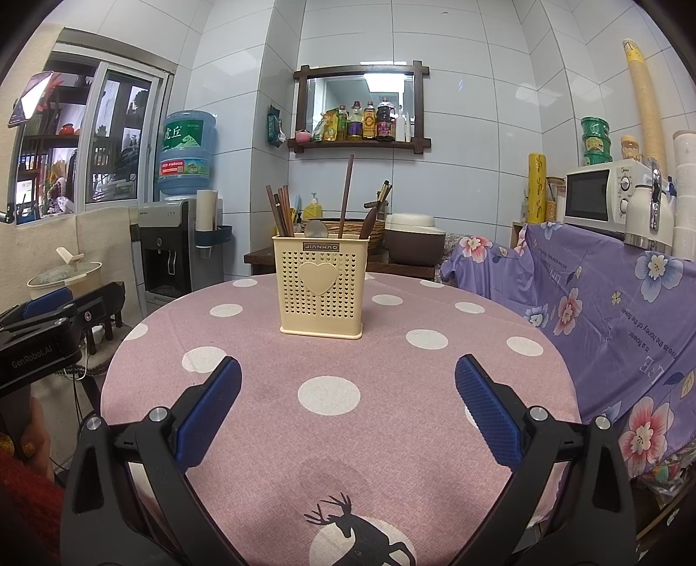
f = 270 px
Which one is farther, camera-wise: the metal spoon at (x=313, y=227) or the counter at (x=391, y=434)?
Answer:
The metal spoon.
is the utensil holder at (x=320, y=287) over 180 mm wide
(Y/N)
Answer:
N.
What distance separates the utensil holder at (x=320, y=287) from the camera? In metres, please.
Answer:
0.395 m.
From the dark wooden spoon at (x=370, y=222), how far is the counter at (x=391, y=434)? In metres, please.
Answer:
0.269 m.
